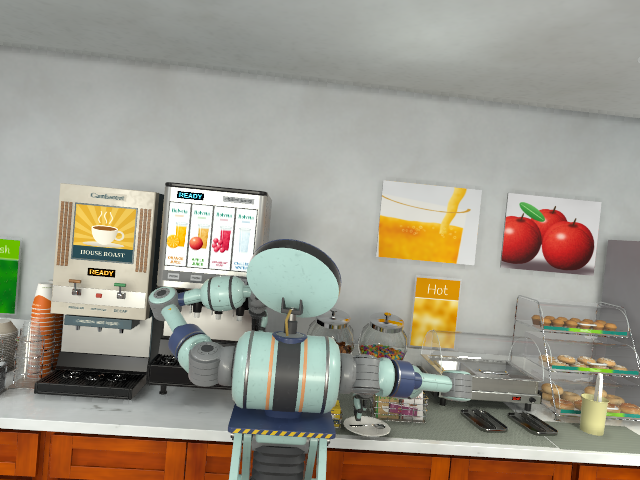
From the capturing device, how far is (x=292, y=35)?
1.87 meters

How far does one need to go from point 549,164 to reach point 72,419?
8.191ft

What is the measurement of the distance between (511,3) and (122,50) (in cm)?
171.8

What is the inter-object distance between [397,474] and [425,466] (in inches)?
4.27

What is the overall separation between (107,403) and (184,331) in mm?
695

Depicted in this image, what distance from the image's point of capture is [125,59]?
236.4 cm

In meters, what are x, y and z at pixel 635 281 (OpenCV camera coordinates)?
(1.547, 0.204, 2.318)

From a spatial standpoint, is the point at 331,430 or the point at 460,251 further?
the point at 460,251

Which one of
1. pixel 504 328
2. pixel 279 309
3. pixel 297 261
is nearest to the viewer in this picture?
pixel 297 261

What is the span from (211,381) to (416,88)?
1.77 m

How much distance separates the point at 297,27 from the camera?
179.0cm

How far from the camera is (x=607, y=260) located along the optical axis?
8.310 ft

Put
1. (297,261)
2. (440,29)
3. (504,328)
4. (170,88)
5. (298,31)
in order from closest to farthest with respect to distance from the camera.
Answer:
(297,261) → (440,29) → (298,31) → (170,88) → (504,328)

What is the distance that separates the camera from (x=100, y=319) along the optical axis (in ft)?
6.35

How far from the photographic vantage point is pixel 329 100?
2441 mm

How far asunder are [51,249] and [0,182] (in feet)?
1.34

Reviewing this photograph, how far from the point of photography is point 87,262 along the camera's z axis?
1919mm

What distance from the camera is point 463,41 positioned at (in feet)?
5.83

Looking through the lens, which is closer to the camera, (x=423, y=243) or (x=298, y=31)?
(x=298, y=31)

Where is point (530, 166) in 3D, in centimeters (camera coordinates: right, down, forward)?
(112.5, -39.3, 252.6)

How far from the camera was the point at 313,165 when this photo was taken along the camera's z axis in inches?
96.32

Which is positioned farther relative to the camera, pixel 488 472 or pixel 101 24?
pixel 101 24

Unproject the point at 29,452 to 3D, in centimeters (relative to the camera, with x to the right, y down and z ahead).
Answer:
(-102.1, 74.7, 166.1)
